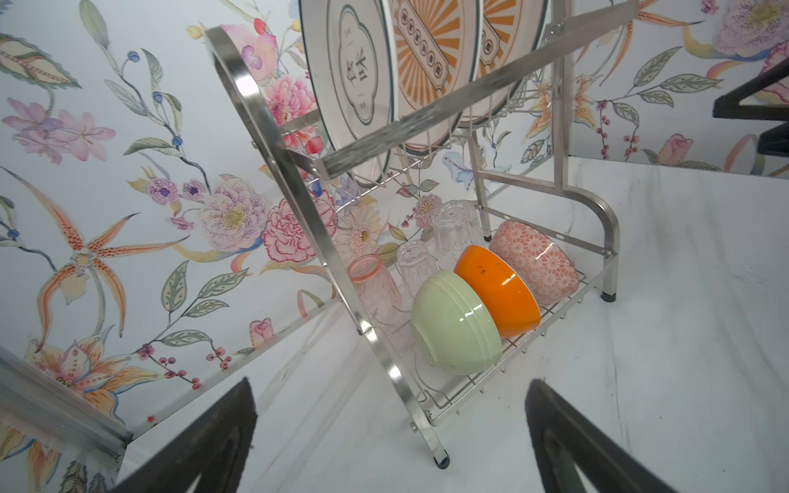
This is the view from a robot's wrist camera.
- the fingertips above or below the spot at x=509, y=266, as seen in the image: below
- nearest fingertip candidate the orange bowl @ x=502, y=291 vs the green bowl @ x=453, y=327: green bowl
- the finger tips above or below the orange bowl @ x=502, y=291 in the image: below
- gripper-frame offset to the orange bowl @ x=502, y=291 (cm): 12.3 to the right / 9.2 down / 17.9 forward
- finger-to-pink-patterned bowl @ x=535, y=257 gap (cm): 27.7
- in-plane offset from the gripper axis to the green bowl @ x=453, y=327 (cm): 6.6 to the right / 11.2 down
